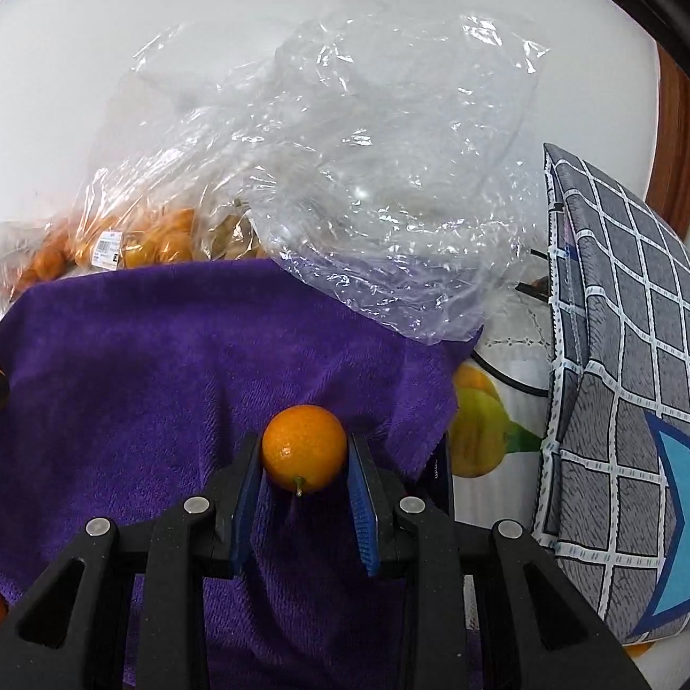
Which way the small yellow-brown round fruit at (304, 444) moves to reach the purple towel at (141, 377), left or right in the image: left.
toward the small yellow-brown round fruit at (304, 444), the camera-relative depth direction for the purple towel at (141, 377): closer
